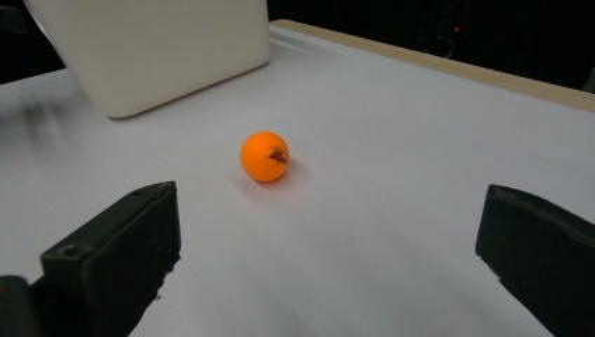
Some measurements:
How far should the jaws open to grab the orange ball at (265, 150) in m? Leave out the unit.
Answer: 0.038
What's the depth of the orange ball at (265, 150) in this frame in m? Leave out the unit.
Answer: 0.232
